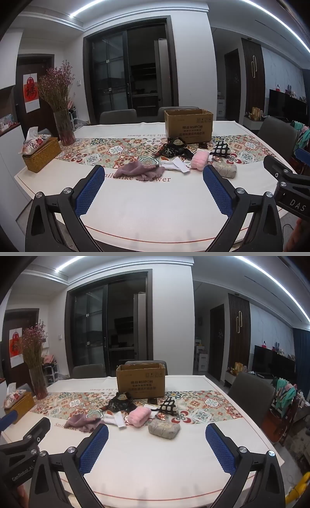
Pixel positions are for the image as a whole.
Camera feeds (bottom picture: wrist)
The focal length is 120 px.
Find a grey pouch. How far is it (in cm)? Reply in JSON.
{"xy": [164, 429], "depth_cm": 35.7}
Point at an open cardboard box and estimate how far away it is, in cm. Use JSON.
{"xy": [141, 381], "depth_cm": 55.9}
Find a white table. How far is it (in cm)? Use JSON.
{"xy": [155, 459], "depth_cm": 28.4}
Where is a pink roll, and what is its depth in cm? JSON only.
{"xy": [139, 415], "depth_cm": 40.3}
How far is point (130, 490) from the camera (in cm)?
19.6
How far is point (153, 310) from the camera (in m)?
1.39
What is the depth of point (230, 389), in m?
0.74
